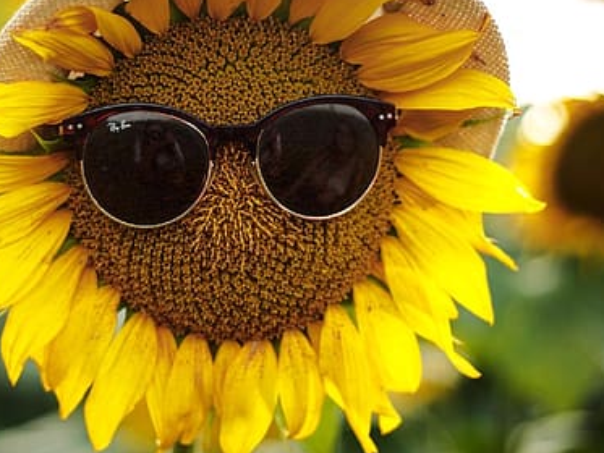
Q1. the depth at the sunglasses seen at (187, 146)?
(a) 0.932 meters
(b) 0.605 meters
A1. b

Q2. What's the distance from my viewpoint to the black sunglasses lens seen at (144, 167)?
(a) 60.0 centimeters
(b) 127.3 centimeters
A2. a

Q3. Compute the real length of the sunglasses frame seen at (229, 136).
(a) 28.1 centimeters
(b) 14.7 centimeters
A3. b

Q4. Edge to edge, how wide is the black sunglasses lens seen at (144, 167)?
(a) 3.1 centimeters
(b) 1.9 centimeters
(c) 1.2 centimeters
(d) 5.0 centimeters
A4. d

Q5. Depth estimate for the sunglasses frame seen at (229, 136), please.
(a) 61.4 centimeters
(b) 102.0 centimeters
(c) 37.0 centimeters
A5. a

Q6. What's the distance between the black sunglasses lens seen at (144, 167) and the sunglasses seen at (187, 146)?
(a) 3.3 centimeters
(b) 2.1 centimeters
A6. b

